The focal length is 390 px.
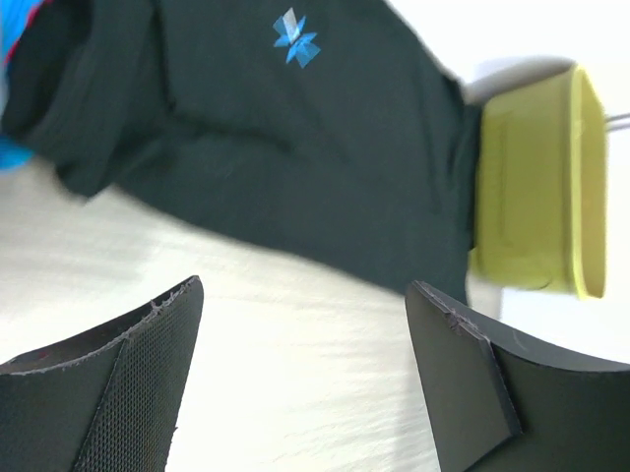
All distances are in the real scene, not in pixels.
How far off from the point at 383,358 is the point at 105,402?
0.456 metres

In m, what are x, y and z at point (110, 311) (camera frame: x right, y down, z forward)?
(-0.144, 0.051, 0.269)

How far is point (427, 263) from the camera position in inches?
22.58

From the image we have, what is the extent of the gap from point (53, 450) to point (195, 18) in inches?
13.26

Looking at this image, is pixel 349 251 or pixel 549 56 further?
pixel 549 56

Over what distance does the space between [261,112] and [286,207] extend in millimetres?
94

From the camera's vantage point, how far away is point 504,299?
2.620 feet

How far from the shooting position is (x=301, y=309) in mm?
398

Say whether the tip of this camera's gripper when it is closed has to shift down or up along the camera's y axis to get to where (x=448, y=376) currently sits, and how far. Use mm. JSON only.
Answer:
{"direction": "down", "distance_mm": 19}

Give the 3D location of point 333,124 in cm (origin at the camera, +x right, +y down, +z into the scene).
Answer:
(2.0, -12.8, 43.5)

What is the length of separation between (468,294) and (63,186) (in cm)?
62.1

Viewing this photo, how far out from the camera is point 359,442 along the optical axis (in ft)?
1.503

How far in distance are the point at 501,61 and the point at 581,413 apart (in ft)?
2.400

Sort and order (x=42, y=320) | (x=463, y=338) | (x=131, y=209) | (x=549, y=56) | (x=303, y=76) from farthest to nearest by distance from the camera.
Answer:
(x=549, y=56)
(x=303, y=76)
(x=131, y=209)
(x=42, y=320)
(x=463, y=338)

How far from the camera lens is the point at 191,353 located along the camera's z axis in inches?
5.25

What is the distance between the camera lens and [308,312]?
1.327ft

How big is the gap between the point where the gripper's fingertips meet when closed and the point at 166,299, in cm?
5.3

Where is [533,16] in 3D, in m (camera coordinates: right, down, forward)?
(0.310, -0.317, 0.545)

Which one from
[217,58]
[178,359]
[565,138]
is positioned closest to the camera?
[178,359]

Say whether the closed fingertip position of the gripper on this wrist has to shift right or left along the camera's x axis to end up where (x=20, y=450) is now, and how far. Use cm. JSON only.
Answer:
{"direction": "left", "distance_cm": 4.1}

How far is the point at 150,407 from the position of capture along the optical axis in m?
0.097

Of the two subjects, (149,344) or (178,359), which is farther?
(178,359)

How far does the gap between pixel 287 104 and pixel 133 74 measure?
6.40 inches

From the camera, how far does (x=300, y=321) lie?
0.396 m

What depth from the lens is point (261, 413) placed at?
35.8 centimetres

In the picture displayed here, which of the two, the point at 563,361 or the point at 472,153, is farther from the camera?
the point at 472,153

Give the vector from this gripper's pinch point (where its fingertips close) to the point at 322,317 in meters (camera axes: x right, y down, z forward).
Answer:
(0.010, 0.067, 0.269)
